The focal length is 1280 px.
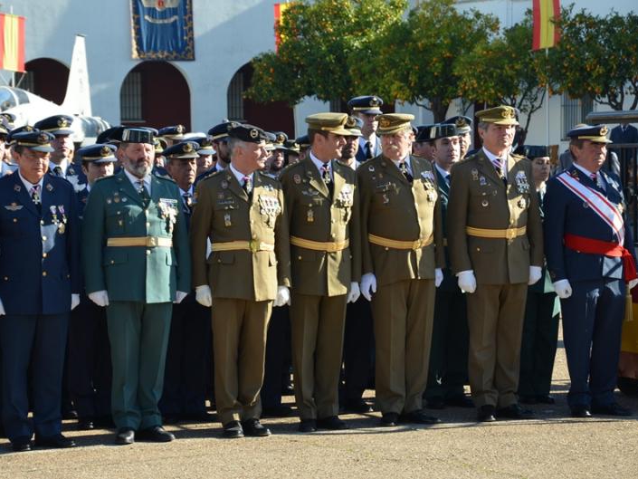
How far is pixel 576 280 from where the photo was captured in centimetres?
813

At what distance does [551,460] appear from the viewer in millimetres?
6742

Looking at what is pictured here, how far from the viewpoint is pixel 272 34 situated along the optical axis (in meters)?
36.8

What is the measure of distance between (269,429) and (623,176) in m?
3.18

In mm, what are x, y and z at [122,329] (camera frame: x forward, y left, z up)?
(7377, 1137, -519)

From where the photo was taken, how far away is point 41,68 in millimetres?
37526

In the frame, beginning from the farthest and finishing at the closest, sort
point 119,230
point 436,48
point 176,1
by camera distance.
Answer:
point 176,1, point 436,48, point 119,230

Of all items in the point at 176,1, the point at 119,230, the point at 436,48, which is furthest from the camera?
the point at 176,1

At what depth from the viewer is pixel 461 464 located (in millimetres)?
6662

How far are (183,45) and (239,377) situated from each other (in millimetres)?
29776

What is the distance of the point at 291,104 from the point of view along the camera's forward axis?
33.0 m

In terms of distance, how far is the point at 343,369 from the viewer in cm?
918

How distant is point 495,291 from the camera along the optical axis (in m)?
8.09

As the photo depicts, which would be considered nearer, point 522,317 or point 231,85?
point 522,317

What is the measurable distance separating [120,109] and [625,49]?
1704 centimetres

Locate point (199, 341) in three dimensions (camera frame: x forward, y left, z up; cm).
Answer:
(837, 78, -67)

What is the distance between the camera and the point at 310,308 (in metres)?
7.80

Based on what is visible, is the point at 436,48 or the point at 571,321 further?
the point at 436,48

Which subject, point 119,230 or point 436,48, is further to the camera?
point 436,48

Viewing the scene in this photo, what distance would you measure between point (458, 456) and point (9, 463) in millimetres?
2402

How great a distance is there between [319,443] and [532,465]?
4.22 ft

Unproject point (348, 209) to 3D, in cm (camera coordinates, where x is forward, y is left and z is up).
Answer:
(782, -18, 18)

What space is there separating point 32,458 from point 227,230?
5.65 feet
